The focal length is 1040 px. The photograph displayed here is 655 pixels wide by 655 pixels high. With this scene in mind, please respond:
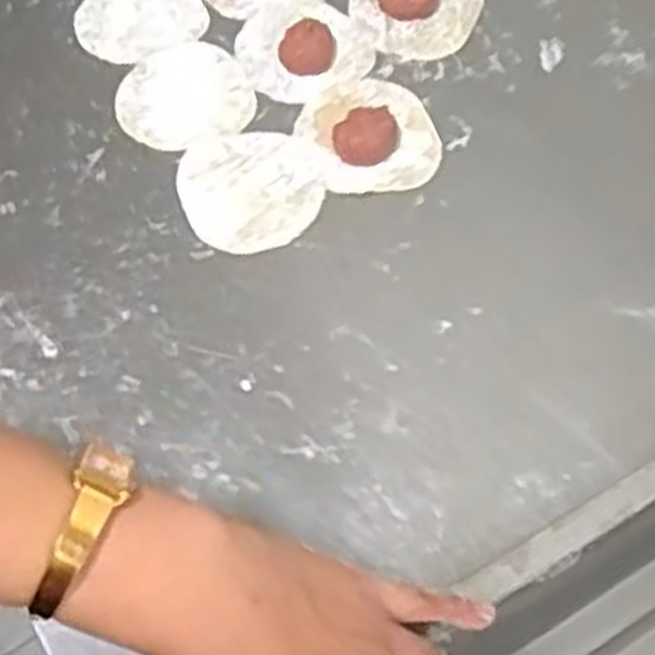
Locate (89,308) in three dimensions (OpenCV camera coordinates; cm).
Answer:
(-12.9, -1.0, 56.0)

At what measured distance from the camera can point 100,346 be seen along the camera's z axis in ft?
1.80

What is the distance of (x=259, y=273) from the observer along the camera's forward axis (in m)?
0.57

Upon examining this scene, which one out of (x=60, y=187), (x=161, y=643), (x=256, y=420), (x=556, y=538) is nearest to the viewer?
(x=161, y=643)

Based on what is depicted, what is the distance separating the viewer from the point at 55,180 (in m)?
0.59

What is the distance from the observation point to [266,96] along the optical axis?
2.049 feet

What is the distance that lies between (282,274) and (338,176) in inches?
2.77

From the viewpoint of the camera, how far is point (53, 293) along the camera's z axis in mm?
564

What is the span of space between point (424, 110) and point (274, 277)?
0.474 ft

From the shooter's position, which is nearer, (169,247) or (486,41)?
(169,247)

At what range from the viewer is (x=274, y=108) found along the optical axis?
62.0cm

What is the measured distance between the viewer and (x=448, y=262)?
574mm

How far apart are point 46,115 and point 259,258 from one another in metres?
0.17

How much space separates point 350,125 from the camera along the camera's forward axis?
593mm

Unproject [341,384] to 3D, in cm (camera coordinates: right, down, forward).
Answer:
(0.7, 2.8, 54.1)

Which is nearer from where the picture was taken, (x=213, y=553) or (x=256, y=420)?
(x=213, y=553)

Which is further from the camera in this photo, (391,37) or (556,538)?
(391,37)

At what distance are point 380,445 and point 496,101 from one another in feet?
0.75

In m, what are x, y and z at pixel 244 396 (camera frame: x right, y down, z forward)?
(-0.043, 0.035, 0.537)

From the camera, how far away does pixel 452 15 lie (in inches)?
25.57

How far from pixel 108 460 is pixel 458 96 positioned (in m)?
0.36

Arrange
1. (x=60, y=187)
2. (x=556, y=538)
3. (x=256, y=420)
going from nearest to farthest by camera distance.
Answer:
(x=556, y=538) → (x=256, y=420) → (x=60, y=187)

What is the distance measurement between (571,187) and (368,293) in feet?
0.45
